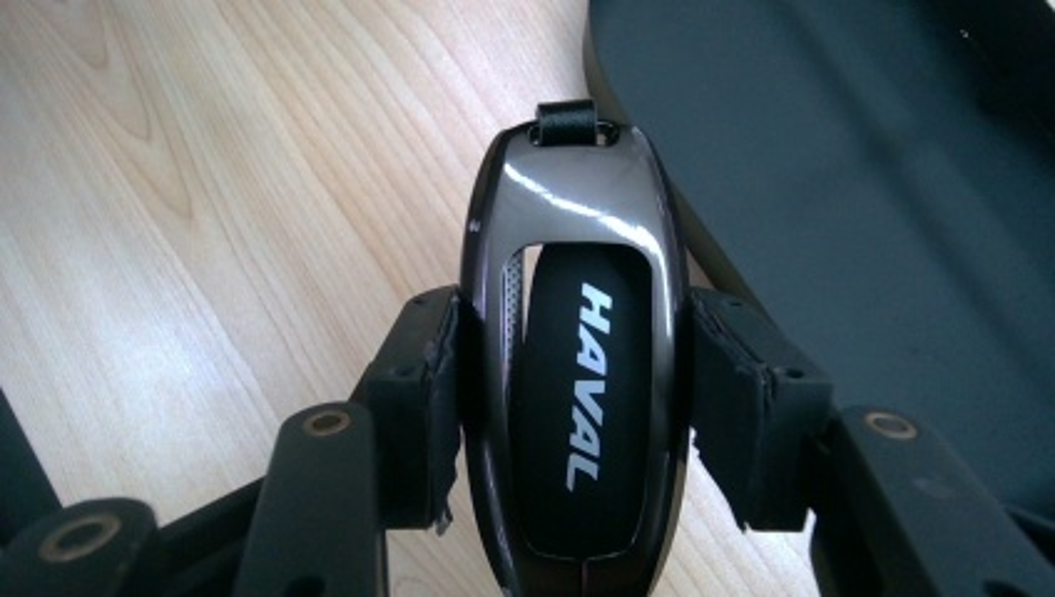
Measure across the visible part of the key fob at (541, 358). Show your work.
True size ≈ 3.5 cm
Opposite edges: (466, 358), (678, 358)
Apparent size = 678 − 466 = 212 px
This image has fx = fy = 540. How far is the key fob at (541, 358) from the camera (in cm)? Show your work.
Distance = focal length × true size / apparent size = 540 × 3.5 / 212 = 8.9 cm
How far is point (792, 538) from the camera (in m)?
0.209
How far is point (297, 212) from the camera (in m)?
0.225
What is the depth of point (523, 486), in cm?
8.9
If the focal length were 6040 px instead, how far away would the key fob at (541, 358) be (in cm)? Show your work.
Distance = focal length × true size / apparent size = 6040 × 3.5 / 212 = 99.7 cm
